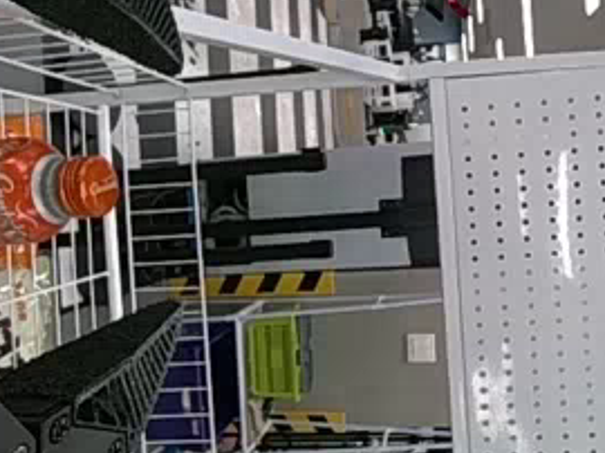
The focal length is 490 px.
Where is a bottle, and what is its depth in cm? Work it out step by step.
Location: (34, 189)
Endpoints: (42, 142), (42, 241)
Size in pixels = 241 - 142 = 99 px
Actual size: about 5.8 cm
Depth = focal length * actual size / size in pixels = 490 * 5.8 / 99 = 28.7 cm
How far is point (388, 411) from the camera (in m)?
2.108
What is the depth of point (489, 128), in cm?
45.7
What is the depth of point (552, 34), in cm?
484.8
